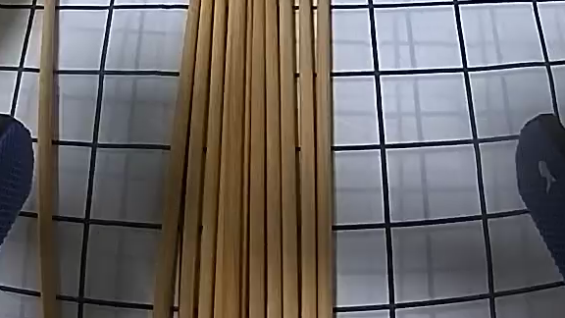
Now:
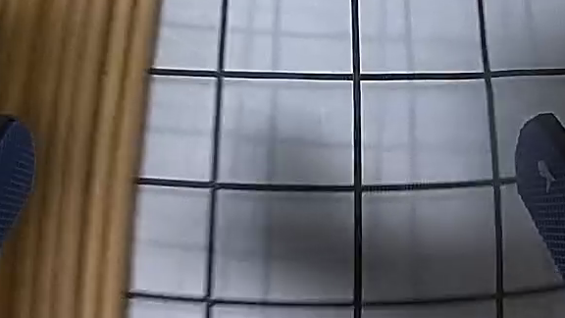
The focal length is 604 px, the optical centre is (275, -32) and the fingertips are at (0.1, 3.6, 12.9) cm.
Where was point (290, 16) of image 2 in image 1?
[426, 101]
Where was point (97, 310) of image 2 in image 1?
out of view
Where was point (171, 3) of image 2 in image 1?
[339, 97]
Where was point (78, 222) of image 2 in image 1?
[294, 263]
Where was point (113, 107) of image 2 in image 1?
[309, 177]
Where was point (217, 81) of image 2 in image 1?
[381, 152]
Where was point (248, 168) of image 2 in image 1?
[410, 211]
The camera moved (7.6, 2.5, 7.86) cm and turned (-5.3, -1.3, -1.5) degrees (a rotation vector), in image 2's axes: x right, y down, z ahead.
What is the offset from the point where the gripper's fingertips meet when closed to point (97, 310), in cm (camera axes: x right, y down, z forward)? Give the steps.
Same point in image 1: out of view, so can't triangulate
Depth: about 16.7 cm
Right of the camera: about -5.8 cm
Down from the camera: about 11.1 cm
Offset = (right, down, depth) - fingertips = (-5.8, 11.1, 16.7) - (0.1, 3.6, 12.9) = (-5.9, 7.5, 3.8) cm
Between the fingers? no
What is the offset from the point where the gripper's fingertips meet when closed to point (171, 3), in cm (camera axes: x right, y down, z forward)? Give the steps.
Same point in image 1: (339, 97)
Lens distortion: small
With the camera's turn undone = (339, 97) rotated by (5.3, 1.3, 1.5) degrees = (349, 42)
Shift in x = 349 - 171 = 178 px
Pixels from centre = 349 - 275 = 74 px
Depth = (focal length * move right - pixels from centre * move ahead) / shift = (604 * 7.6 - 74 * 7.86) / 178 = (4590.4 - 581.64) / 178 = 4008.76 / 178 = 22.5 cm
Right of the camera = (x - centre x) * depth / focal length = (171 - 275) * 22.5 / 604 = -3.9 cm
Down from the camera = (y - centre y) * depth / focal length = (3 - (-32)) * 22.5 / 604 = 1.3 cm
Offset = (right, down, depth) - fingertips = (-3.9, 1.3, 22.5) - (0.1, 3.6, 12.9) = (-4.0, -2.3, 9.6) cm
Between the fingers? no
